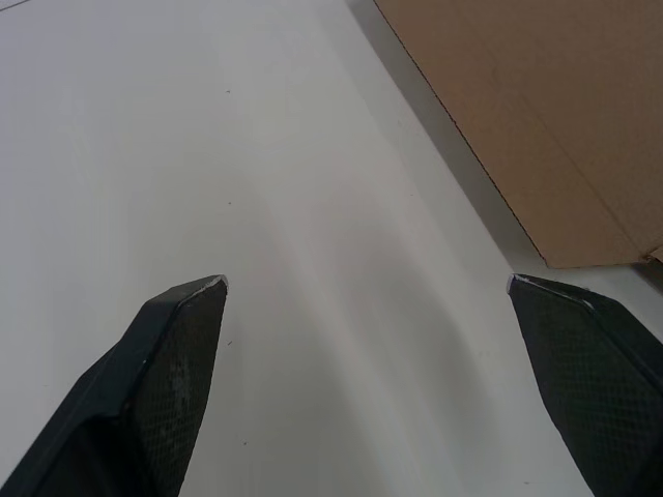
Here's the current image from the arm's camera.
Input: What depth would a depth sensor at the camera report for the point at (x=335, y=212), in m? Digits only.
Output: 0.17
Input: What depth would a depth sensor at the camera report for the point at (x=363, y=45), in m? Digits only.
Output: 0.20
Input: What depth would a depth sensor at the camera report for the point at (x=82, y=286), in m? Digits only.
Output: 0.16
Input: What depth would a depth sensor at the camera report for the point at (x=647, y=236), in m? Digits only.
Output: 0.12
